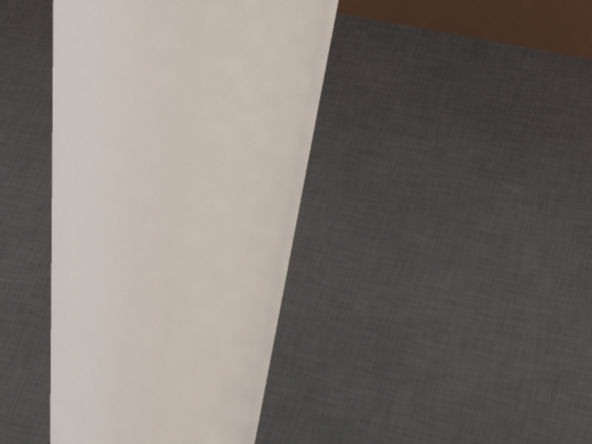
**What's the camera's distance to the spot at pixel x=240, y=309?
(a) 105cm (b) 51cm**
(b)

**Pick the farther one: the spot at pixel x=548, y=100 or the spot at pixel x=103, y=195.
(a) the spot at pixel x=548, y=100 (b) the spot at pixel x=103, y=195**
(a)

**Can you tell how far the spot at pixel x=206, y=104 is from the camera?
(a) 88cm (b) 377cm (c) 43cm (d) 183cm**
(c)

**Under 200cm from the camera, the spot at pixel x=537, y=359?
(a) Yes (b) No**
(a)

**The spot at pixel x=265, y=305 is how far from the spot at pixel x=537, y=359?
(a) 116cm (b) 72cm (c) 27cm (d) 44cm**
(d)

